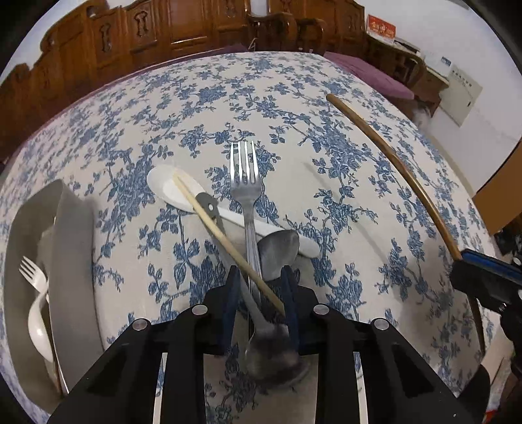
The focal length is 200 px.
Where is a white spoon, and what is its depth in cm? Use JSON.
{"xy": [174, 190], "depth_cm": 16.1}
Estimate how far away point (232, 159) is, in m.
0.188
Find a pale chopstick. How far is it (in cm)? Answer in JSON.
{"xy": [225, 238], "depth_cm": 14.2}
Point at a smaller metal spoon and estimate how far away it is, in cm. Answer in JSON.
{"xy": [279, 248], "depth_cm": 13.7}
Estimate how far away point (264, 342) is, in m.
0.104
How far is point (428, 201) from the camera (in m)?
0.075
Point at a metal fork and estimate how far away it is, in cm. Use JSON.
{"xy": [246, 183], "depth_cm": 17.6}
